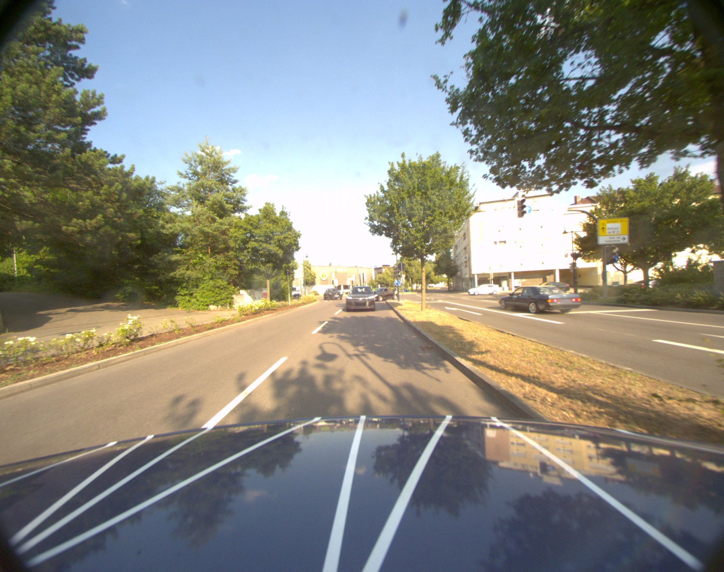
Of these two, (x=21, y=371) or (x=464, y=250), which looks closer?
(x=21, y=371)

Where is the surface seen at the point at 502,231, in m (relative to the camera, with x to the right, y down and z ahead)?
(21.88, -8.95, 40.15)

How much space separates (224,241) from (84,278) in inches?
466

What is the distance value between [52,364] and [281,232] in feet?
37.1

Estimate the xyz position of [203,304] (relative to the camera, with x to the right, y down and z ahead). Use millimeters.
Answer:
(-10230, 997, 16229)

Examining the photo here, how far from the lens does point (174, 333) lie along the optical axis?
943 centimetres

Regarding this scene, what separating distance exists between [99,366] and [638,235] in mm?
27270

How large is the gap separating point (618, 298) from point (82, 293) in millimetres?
39167

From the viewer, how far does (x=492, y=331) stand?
803 centimetres

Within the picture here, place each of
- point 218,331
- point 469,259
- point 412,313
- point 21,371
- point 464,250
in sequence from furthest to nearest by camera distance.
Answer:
point 464,250, point 469,259, point 412,313, point 218,331, point 21,371

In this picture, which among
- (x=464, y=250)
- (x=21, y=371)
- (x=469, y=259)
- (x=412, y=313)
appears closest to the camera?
(x=21, y=371)

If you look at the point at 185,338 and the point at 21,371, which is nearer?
the point at 21,371

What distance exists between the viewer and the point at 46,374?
16.0ft

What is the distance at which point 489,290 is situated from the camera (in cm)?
3496

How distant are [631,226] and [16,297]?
42944 millimetres

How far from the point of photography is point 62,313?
44.3ft

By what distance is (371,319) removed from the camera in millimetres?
13138

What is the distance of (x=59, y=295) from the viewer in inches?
789

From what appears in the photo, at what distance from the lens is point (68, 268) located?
65.3 feet

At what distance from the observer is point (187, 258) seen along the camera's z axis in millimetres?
15758

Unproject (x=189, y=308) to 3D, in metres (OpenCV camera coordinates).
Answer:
(-10.72, 1.23, 15.67)

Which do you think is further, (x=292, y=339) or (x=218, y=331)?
(x=218, y=331)

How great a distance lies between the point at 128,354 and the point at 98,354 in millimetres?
608
